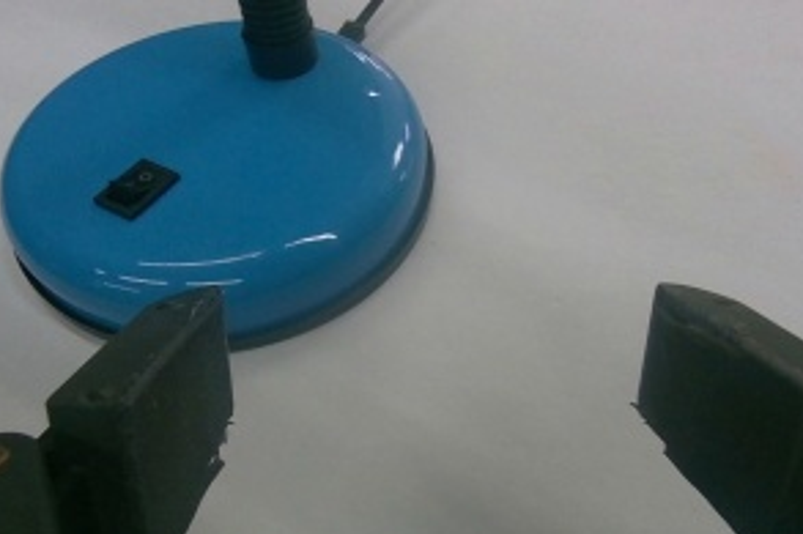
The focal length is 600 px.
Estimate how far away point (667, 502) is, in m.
0.145
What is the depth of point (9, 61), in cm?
25.4
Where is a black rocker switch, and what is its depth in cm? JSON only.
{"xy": [141, 187], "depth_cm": 17.4}
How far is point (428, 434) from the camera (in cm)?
15.7
